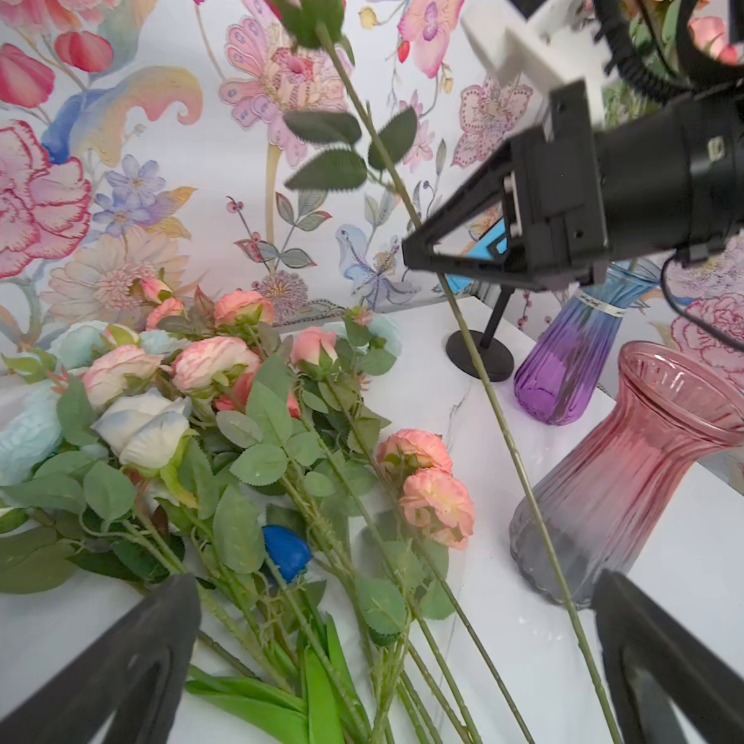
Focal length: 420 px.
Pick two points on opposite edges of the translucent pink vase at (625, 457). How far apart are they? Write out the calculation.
Physical size ~ 17.6 cm
Edge pixels: (550, 532), (712, 371)
Apparent size = sqrt((712 - 550)**2 + (532 - 371)**2) = 228 px
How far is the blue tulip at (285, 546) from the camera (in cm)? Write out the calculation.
Physical size ~ 4.0 cm
Edge pixels: (271, 525), (302, 570)
Apparent size = sqrt((302 - 271)**2 + (570 - 525)**2) = 55 px
Depth = focal length * physical size / apparent size = 420 * 4.0 / 55 = 30.5 cm
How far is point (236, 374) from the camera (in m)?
0.377
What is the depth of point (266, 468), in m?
0.320
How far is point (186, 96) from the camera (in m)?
0.397
